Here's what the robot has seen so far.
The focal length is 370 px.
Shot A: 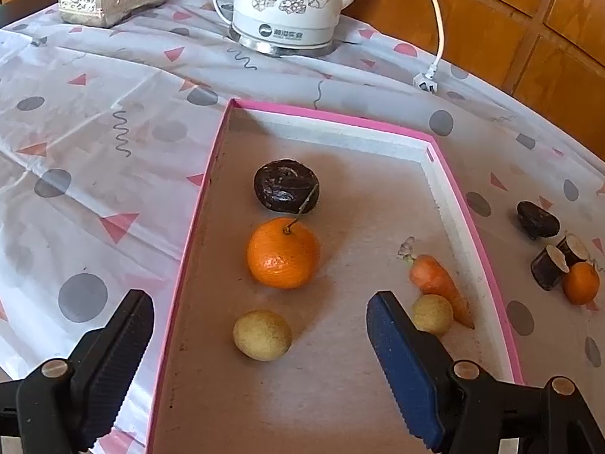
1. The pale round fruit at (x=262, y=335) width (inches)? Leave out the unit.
1.1
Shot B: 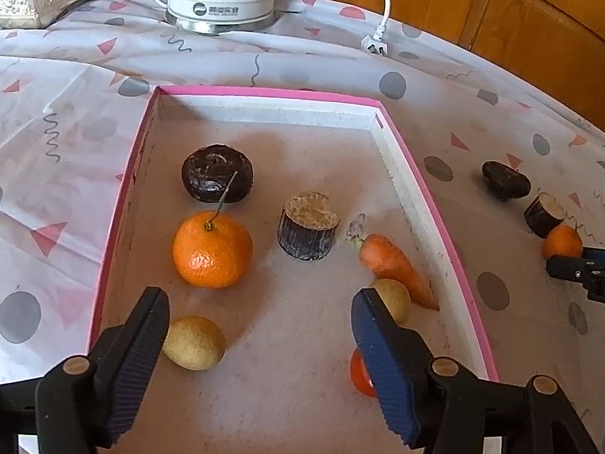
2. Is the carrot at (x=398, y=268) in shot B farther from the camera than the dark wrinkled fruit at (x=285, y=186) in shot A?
No.
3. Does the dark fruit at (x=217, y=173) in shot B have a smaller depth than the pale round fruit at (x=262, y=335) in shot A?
No.
